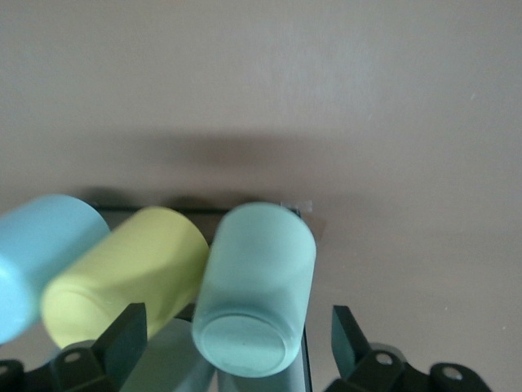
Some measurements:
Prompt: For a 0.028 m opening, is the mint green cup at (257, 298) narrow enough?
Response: No.

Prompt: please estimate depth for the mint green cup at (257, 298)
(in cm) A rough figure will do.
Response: Approx. 16 cm.

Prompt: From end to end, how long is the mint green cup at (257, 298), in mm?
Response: Approx. 104 mm.

